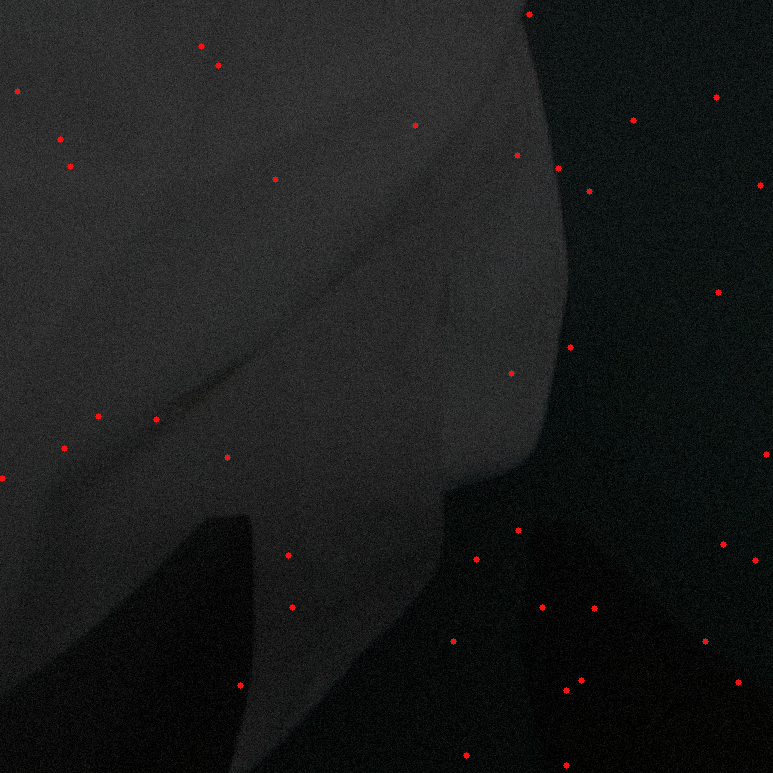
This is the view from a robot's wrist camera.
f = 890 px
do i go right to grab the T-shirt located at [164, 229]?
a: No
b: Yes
a
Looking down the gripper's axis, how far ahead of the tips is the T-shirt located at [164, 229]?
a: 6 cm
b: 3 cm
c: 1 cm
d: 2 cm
a
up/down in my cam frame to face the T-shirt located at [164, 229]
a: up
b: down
a
